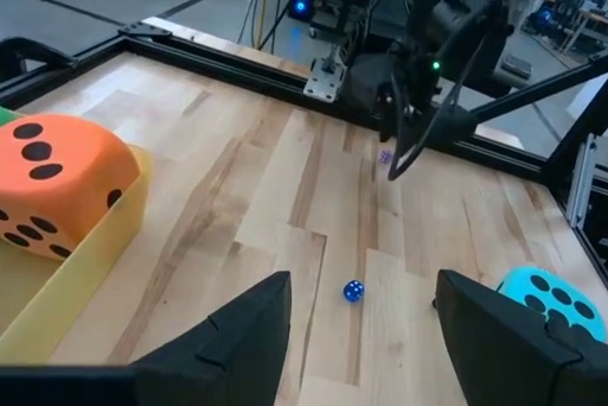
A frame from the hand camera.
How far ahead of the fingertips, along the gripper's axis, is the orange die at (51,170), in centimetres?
About 14.4 cm
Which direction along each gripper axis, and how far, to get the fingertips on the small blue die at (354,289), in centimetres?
Right by 0.9 cm, down by 12.3 cm, forward by 20.7 cm
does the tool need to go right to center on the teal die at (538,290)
Yes
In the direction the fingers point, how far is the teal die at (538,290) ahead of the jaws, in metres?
About 0.171 m
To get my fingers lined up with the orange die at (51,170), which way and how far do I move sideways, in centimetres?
Left by 19.2 cm
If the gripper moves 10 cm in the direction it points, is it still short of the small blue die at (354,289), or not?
Yes
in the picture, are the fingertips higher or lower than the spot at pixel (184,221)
Lower
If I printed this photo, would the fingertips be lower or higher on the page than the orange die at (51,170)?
Lower
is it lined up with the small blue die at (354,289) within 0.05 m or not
No
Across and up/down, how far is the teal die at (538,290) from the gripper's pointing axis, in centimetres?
Right by 15.4 cm, down by 10.4 cm
